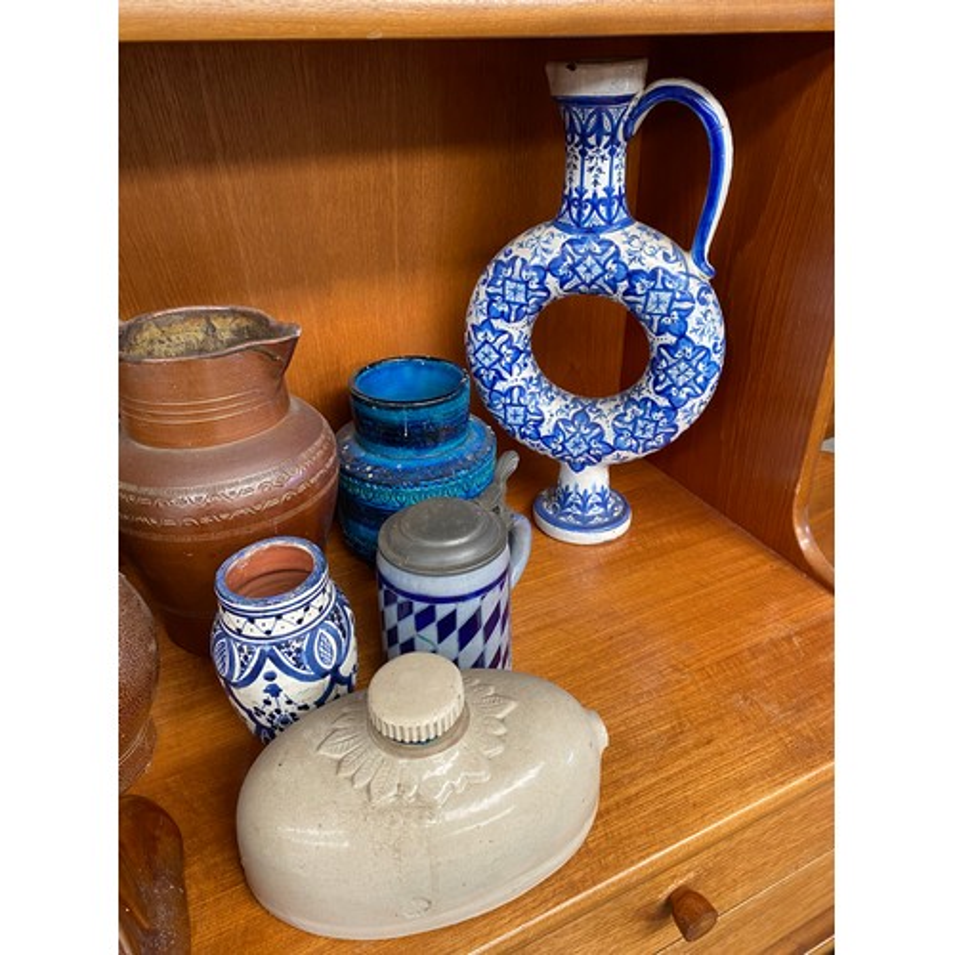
Compute the depth of the spot at (184,167) in camera coordinates. I need it in metres. A rough figure will do. Just the number. 0.80
Compute the norm of the vector from the turquoise glazed vase at (407,444) to the spot at (235,239). I need it in metres. A rough figure will do. Just the number. 0.18
Is the separation between the turquoise glazed vase at (407,444) and the camera under 1.7 m? Yes or no? Yes
What distance separates the stoneware stein at (453,575) from the camera? I need it in metres. A rough figure will do. Just the number. 0.70
